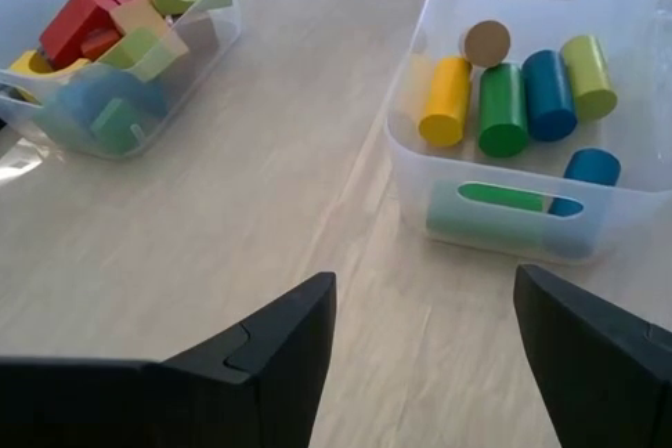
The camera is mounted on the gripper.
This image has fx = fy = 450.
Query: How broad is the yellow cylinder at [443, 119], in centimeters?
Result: The span of the yellow cylinder at [443, 119] from edge to edge is 2.6 cm.
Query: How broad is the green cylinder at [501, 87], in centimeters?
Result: The span of the green cylinder at [501, 87] from edge to edge is 2.8 cm.
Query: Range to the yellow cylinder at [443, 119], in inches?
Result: The camera is separated from the yellow cylinder at [443, 119] by 11.2 in.
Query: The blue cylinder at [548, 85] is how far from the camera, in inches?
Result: The z-distance from the camera to the blue cylinder at [548, 85] is 11.4 in.
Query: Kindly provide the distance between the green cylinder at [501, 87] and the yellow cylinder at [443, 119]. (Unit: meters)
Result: The estimated distance from the yellow cylinder at [443, 119] to the green cylinder at [501, 87] is 0.045 m.
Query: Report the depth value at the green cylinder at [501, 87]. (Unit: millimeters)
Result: The green cylinder at [501, 87] lies at roughly 291 mm from the camera.
